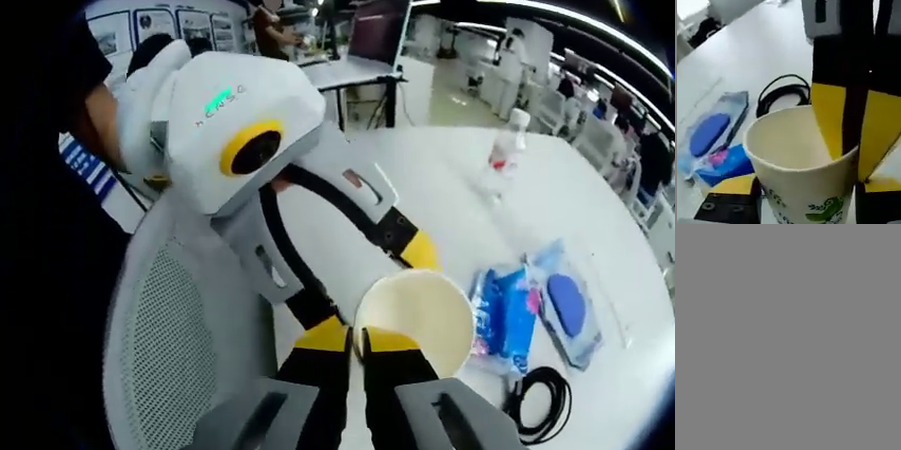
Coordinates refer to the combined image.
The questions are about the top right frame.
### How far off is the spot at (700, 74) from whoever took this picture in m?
0.671

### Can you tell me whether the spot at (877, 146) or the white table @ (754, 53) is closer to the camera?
spot at (877, 146)

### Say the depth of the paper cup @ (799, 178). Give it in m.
0.082

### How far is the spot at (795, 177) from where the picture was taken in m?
0.082

